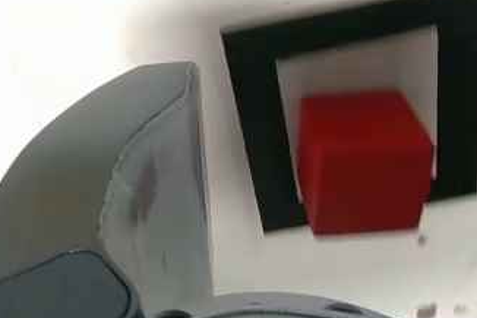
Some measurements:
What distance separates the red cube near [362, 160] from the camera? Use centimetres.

roughly 20 centimetres

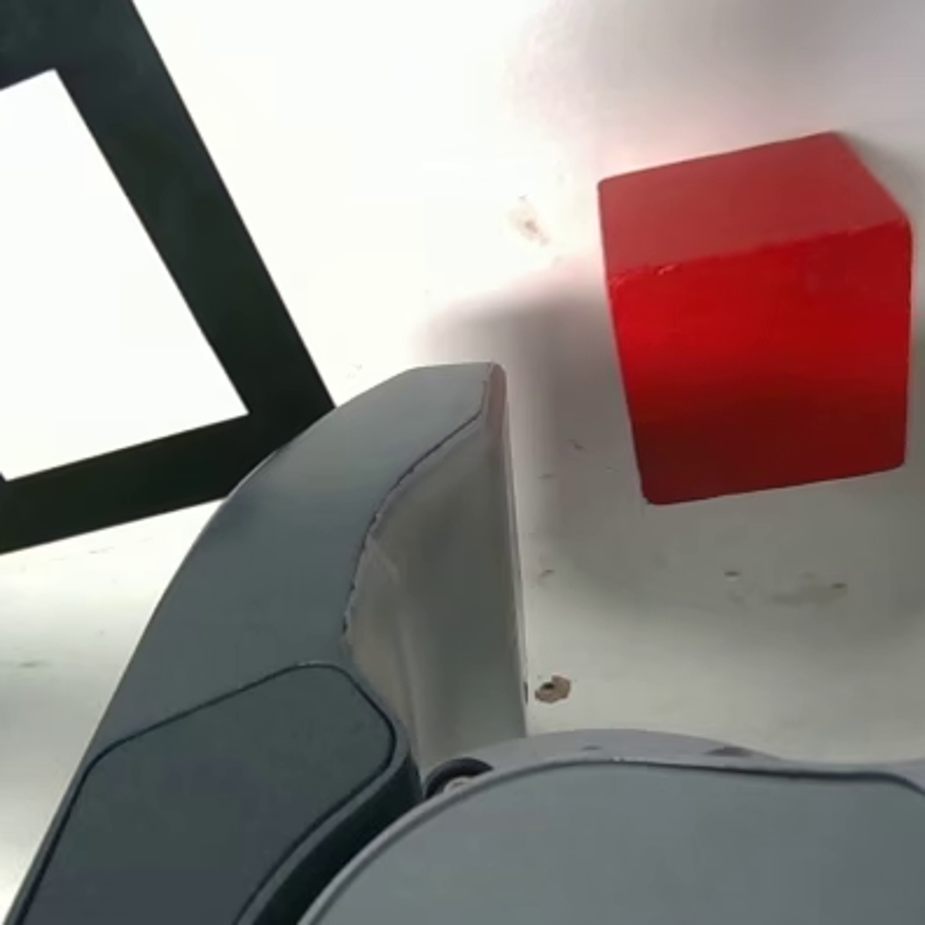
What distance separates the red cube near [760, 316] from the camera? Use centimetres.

roughly 12 centimetres

